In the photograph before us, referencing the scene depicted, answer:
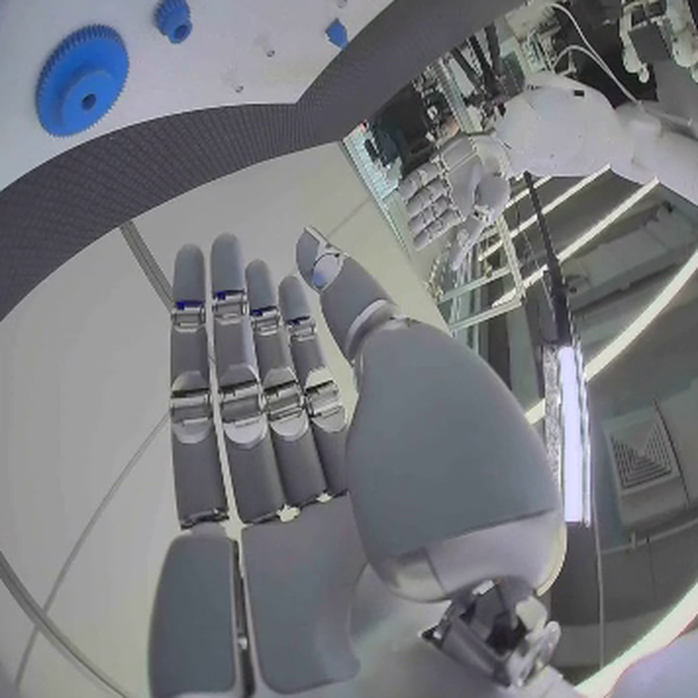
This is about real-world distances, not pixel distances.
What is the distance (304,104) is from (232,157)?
0.431 feet

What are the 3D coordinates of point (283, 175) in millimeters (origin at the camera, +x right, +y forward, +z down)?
(-304, 1072, -613)

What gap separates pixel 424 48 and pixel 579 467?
0.76 m

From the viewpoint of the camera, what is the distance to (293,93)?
0.959 feet

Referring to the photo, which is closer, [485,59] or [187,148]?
[187,148]

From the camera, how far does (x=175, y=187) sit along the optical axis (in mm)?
287

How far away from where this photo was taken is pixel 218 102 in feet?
0.69

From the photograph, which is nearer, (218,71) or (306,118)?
(218,71)

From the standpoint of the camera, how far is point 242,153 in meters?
0.36

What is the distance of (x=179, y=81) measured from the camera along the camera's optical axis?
14.8 cm

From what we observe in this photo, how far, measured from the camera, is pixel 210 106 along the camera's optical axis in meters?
0.21

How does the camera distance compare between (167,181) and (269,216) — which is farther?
(269,216)

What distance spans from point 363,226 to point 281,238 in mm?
413

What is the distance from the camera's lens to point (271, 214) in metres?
1.09

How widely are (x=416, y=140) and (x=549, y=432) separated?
1.77 m

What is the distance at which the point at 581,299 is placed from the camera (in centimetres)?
250.9

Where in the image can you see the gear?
(79,75)

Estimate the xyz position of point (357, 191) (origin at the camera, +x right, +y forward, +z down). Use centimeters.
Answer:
(3.6, 128.8, -65.7)
